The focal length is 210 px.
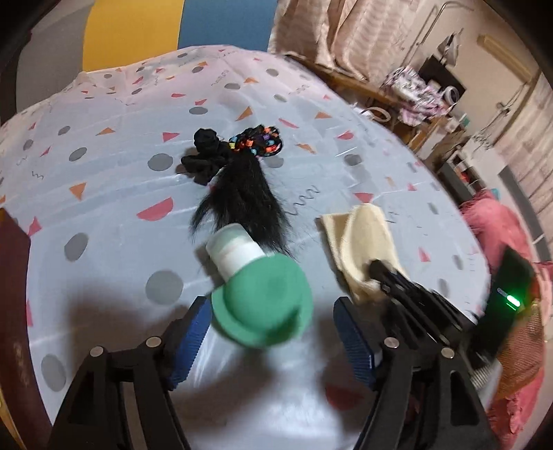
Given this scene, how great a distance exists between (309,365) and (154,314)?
0.122 m

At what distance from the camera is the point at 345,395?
13.3cm

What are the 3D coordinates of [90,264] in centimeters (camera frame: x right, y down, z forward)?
(-15.1, 1.9, 12.9)

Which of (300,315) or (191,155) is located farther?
(191,155)

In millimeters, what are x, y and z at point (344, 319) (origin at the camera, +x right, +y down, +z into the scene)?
(34, 37, 92)

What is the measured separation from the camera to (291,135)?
0.298 metres

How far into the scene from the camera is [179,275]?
0.504 feet

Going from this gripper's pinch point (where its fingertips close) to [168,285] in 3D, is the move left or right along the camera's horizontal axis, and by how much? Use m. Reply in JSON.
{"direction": "left", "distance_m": 0.079}

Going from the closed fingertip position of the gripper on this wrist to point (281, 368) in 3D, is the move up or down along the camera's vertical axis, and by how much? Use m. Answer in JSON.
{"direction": "down", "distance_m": 0.058}

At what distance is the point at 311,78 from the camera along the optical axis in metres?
0.447

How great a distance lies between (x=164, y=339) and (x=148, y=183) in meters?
0.173

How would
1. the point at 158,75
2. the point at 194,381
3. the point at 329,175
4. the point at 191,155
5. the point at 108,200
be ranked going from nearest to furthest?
the point at 194,381 < the point at 108,200 < the point at 191,155 < the point at 329,175 < the point at 158,75

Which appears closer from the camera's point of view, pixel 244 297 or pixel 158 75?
pixel 244 297

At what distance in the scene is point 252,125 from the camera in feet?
0.909

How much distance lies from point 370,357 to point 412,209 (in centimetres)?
32.3

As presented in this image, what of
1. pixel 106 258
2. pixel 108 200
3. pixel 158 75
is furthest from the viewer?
pixel 158 75

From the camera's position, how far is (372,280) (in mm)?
184

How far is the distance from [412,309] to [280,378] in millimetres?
111

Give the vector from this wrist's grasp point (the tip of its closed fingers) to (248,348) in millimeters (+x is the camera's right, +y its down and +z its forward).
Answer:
(-17, 42, 9)

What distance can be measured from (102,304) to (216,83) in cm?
42.9

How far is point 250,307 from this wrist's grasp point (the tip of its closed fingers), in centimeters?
1.5

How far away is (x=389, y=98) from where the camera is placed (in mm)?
807

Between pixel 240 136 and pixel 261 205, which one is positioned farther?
pixel 240 136

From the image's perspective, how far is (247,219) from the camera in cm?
18.2

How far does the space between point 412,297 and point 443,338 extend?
0.054 metres

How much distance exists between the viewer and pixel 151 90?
340mm

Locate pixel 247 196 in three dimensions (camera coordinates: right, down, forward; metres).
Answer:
(-0.021, -0.041, 0.185)
